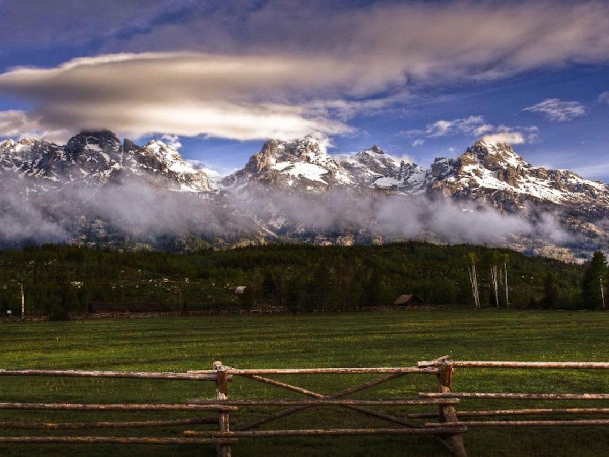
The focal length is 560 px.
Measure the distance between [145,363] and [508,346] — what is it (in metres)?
27.4

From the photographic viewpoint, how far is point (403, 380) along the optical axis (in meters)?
27.5

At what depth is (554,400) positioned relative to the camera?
21.0 meters

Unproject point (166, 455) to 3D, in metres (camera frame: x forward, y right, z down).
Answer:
(15.52, -3.83, 6.30)

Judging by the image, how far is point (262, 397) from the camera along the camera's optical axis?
76.5 ft

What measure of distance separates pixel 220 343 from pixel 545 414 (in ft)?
130

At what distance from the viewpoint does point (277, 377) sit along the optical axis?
29912 mm

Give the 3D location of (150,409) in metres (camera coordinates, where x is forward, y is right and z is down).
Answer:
(15.26, -4.20, 4.92)

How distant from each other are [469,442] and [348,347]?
30.6m

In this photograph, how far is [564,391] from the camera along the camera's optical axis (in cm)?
2338

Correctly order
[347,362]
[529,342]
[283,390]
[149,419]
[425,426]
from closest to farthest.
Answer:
[425,426], [149,419], [283,390], [347,362], [529,342]

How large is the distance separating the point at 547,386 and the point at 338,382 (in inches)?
374

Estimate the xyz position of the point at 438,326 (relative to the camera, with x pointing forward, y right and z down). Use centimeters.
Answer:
(7635, 1847, 1342)

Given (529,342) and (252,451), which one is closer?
(252,451)

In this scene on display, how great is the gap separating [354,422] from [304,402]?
3.95 m

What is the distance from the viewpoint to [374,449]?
15.7 metres

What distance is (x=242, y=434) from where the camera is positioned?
14641 mm

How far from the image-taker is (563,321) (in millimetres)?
79260

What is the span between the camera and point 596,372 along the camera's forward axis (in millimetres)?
28958

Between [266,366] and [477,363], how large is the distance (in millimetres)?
20745

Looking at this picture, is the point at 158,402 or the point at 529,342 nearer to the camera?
the point at 158,402

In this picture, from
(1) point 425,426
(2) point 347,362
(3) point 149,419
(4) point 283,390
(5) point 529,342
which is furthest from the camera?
(5) point 529,342

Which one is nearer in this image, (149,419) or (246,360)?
(149,419)
